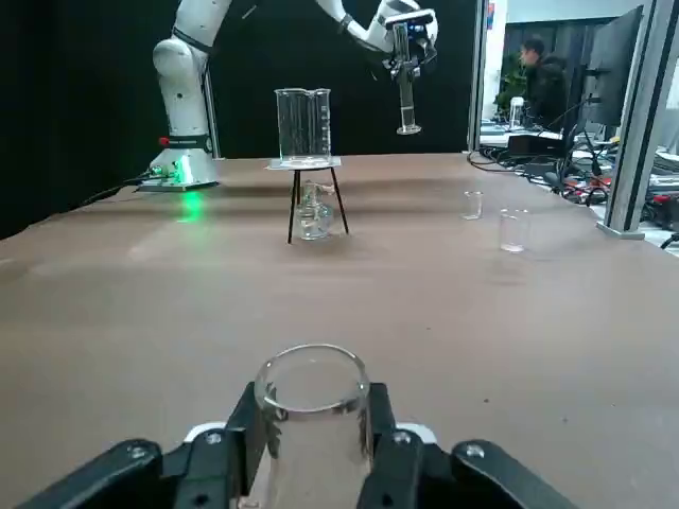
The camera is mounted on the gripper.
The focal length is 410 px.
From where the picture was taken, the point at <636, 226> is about 0.689 m away.
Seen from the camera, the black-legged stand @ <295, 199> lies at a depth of 0.711 m.
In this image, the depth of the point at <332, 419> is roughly 0.126 m.
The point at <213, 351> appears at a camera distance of 0.404 m.
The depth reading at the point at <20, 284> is 0.574 m.
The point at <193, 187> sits 1.196 m from the camera.
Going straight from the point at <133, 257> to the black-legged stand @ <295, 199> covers 0.283 m.
